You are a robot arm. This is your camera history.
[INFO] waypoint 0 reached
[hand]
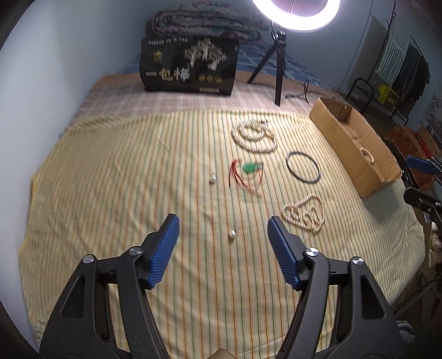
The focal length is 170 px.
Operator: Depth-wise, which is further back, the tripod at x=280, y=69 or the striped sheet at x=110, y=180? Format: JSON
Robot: {"answer": "tripod"}
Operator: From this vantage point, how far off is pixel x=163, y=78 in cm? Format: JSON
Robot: {"answer_cm": 34.8}
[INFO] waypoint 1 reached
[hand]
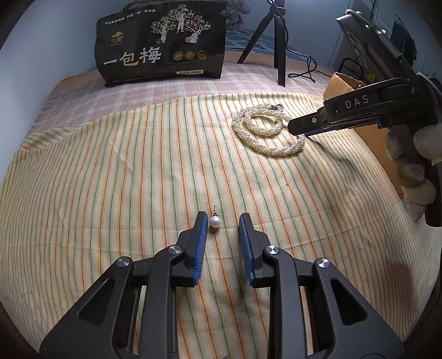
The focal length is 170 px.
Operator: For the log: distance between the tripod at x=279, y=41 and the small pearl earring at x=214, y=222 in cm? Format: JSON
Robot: {"answer_cm": 34.5}
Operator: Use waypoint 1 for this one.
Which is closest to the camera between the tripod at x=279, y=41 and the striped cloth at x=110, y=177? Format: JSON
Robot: {"answer": "striped cloth"}
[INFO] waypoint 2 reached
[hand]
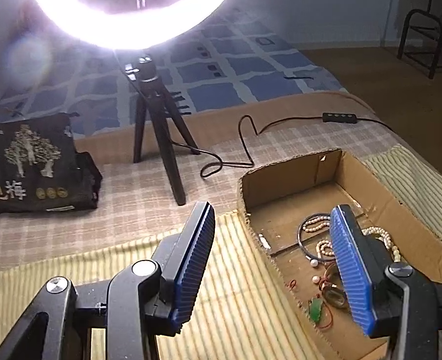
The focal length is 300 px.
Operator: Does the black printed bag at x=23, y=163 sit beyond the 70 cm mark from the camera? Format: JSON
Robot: {"answer": false}
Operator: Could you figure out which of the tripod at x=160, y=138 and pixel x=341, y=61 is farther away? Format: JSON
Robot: {"answer": "pixel x=341, y=61"}
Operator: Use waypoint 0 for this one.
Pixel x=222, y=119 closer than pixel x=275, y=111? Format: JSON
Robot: {"answer": true}
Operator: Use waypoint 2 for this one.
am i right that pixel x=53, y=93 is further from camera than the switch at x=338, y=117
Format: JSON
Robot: {"answer": true}
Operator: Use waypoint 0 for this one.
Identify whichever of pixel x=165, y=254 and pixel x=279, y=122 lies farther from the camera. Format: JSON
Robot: {"answer": "pixel x=279, y=122"}
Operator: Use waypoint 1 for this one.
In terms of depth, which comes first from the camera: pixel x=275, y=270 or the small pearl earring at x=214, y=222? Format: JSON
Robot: {"answer": "pixel x=275, y=270"}
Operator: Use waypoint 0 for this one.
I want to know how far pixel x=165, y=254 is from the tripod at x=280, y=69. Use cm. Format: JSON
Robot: {"answer_cm": 45.8}
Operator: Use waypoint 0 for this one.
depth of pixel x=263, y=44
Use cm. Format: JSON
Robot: {"answer_cm": 115.3}
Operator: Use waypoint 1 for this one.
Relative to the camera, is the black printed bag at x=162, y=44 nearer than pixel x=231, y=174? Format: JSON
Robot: {"answer": false}
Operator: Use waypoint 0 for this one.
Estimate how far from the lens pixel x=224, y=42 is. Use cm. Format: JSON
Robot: {"answer_cm": 30.2}
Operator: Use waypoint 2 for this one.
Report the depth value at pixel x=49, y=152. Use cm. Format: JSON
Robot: {"answer_cm": 36.8}
